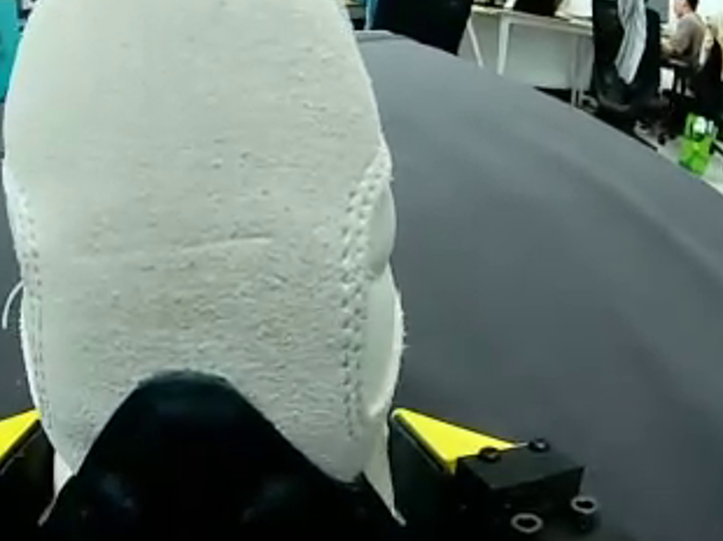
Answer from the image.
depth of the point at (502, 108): 46cm
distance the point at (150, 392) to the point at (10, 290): 16cm
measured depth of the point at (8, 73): 47cm
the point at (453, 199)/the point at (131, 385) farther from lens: the point at (453, 199)
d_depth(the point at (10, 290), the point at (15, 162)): 12cm
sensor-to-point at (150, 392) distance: 6cm
